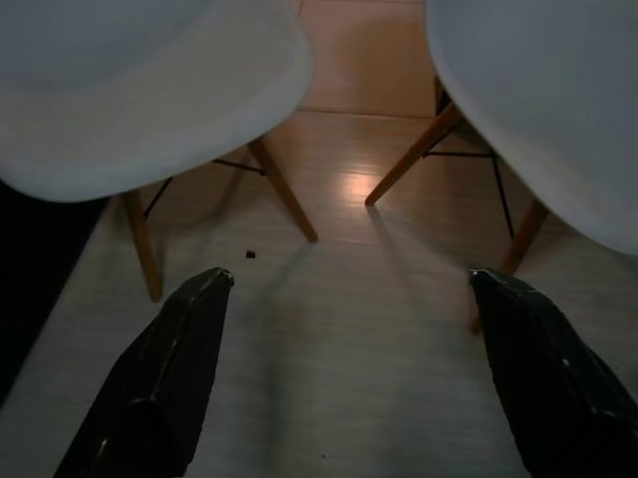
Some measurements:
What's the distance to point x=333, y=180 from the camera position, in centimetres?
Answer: 96.8 centimetres, roughly.
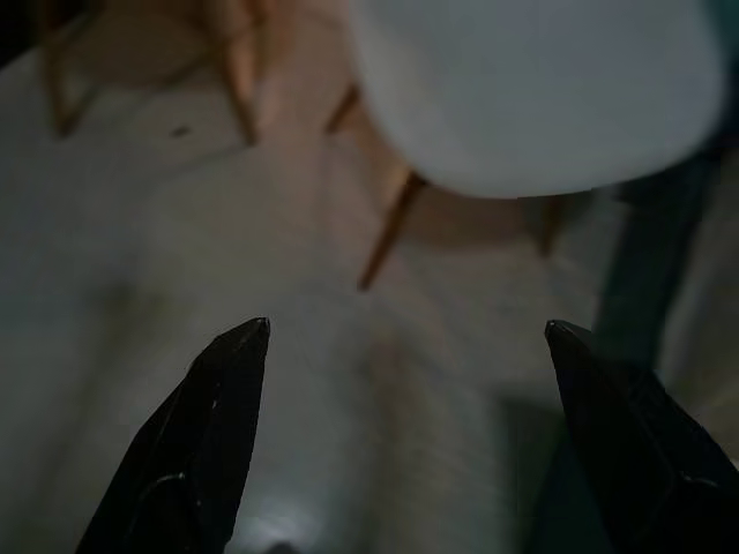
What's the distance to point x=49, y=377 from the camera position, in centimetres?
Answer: 79.0 centimetres, roughly.
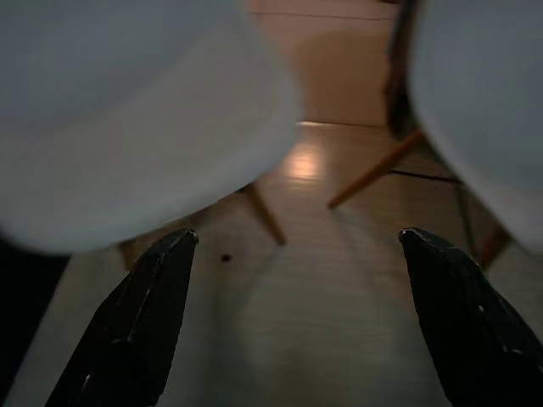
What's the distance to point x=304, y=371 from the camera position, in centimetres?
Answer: 73.1 centimetres, roughly.
